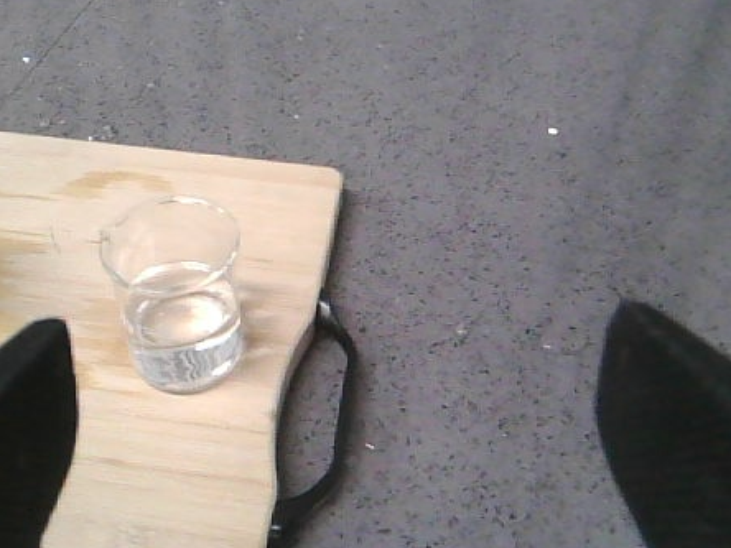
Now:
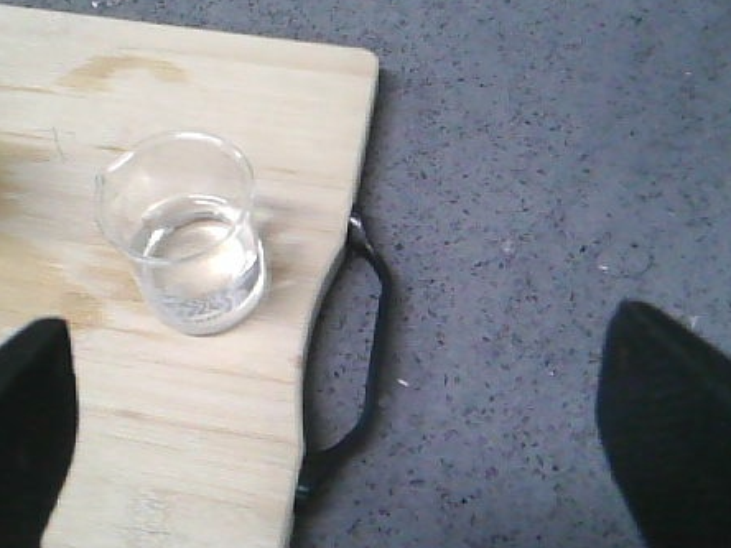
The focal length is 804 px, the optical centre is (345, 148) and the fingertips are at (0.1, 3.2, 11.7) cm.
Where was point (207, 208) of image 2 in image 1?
[196, 272]
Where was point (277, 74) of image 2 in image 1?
[253, 186]
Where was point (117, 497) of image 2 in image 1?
[99, 533]
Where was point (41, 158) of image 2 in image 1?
[38, 250]
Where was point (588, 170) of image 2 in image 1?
[528, 268]
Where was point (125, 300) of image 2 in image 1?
[111, 365]
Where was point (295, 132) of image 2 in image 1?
[270, 230]
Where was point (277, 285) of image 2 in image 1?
[252, 353]
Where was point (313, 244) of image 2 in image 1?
[286, 318]
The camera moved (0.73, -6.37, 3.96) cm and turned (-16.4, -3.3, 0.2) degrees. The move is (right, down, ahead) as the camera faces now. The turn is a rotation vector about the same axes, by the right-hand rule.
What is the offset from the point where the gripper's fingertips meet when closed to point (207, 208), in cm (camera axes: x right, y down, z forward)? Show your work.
Match in image 1: (196, 272)
Lens distortion: small
With the camera's turn undone = (196, 272) rotated by (16.4, 3.3, -0.2) degrees = (244, 41)
Parallax in y = 41 - 208 = -167 px
Pixels from centre = 41 - 148 = -107 px
Depth = (focal length · move down - pixels from centre · move ahead) / parallax = (804 · (-6.37) - (-107) · 3.96) / (-167) = (-5121.48 - (-423.72)) / (-167) = -4697.76 / (-167) = 28.1 cm
Right of the camera = (x - centre x) · depth / focal length = (207 - 345) · 28.1 / 804 = -4.8 cm
Down from the camera = (y - centre y) · depth / focal length = (208 - 148) · 28.1 / 804 = 2.1 cm
Offset = (right, down, depth) - fingertips = (-4.8, 2.1, 28.1) - (0.1, 3.2, 11.7) = (-4.9, -1.1, 16.4) cm
Between the fingers? no
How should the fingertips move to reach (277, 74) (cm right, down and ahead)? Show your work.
Match in image 1: (253, 186)
Lens distortion: small
With the camera's turn undone = (253, 186) rotated by (16.4, 3.3, -0.2) degrees = (298, -47)
Parallax in y = -47 - 74 = -121 px
Pixels from centre = -47 - 148 = -195 px
Depth = (focal length · move down - pixels from centre · move ahead) / parallax = (804 · (-6.37) - (-195) · 3.96) / (-121) = (-5121.48 - (-772.2)) / (-121) = -4349.28 / (-121) = 35.9 cm
Right of the camera = (x - centre x) · depth / focal length = (277 - 345) · 35.9 / 804 = -3.0 cm
Down from the camera = (y - centre y) · depth / focal length = (74 - 148) · 35.9 / 804 = -3.3 cm
Offset = (right, down, depth) - fingertips = (-3.0, -3.3, 35.9) - (0.1, 3.2, 11.7) = (-3.1, -6.5, 24.2) cm
Between the fingers? no
